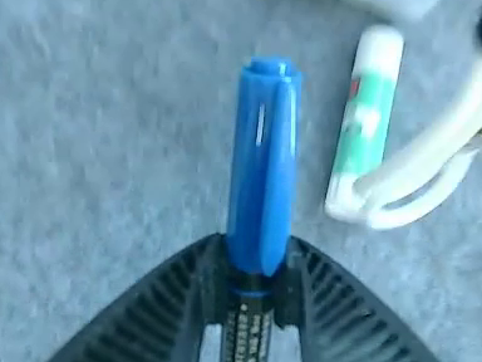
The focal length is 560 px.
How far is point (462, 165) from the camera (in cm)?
24.7
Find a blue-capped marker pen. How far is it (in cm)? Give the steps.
Pixel: (264, 153)
Opposite edges: (227, 249), (284, 254)
Apparent size = √((284 - 227)² + (254 - 249)²) = 57 px
Physical size ≈ 1.2 cm
Distance = focal length × physical size / apparent size = 560 × 1.2 / 57 = 11.8 cm
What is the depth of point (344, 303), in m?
0.10
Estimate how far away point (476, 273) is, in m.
0.24
